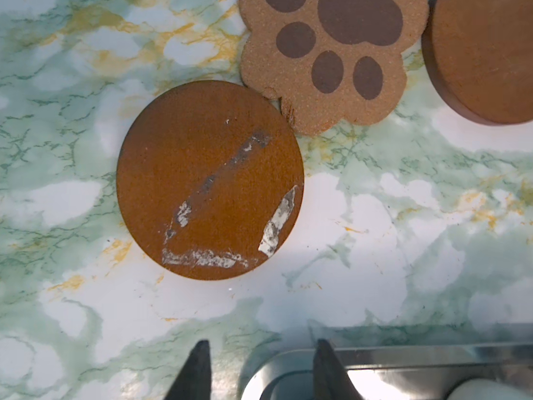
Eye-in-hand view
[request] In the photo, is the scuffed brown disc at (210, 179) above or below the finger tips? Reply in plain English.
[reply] In the photo, the scuffed brown disc at (210, 179) is above the finger tips.
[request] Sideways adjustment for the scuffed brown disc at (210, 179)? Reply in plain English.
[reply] The off-center distance of the scuffed brown disc at (210, 179) from the gripper centerline is 2.7 cm to the left.
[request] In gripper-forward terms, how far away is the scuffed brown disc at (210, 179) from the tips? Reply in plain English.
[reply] The axial distance from the jaws to the scuffed brown disc at (210, 179) is 10.9 cm.
